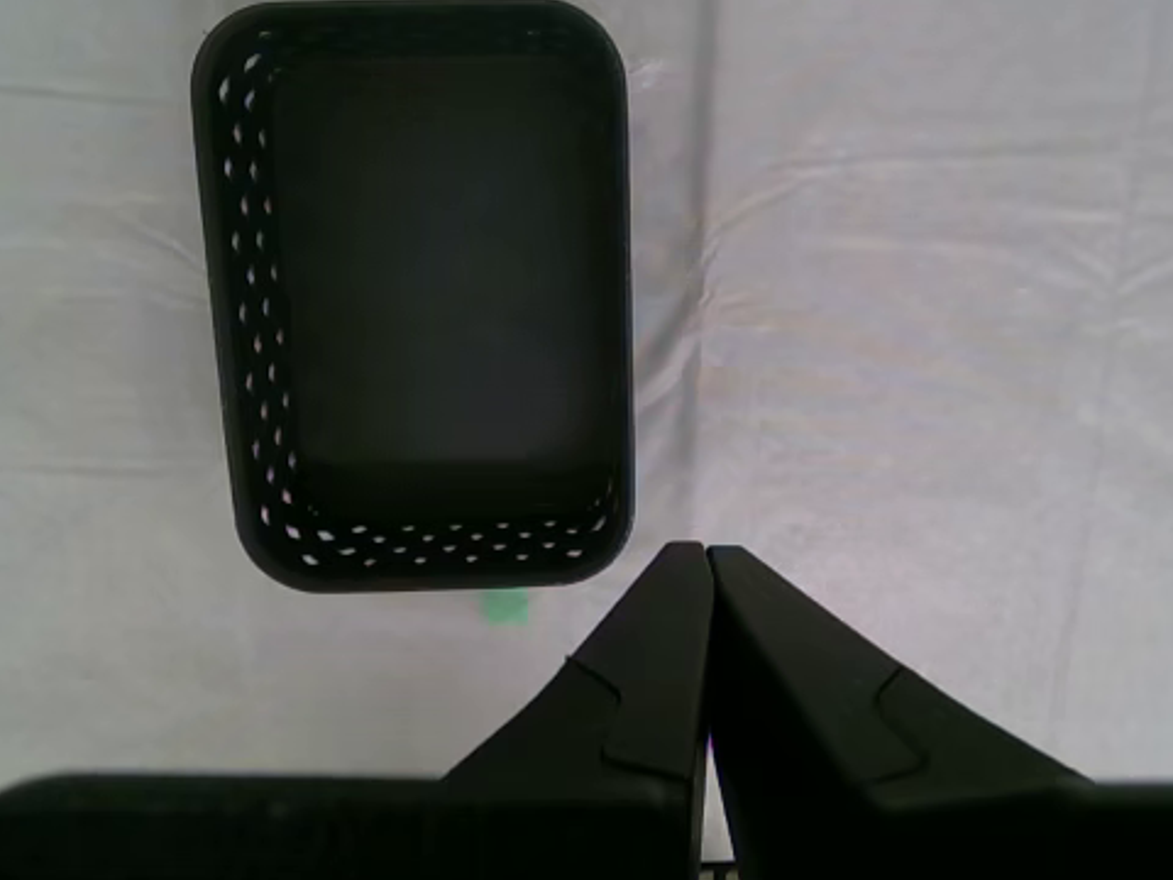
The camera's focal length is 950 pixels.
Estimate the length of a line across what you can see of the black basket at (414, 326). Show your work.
Real size ≈ 19.5 cm
Opposite edges: (408, 3), (419, 587)
Apparent size = √((419 − 408)² + (587 − 3)²) = 584 px
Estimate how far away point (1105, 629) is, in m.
0.415
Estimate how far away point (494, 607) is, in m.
0.400
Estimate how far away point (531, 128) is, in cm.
35.4
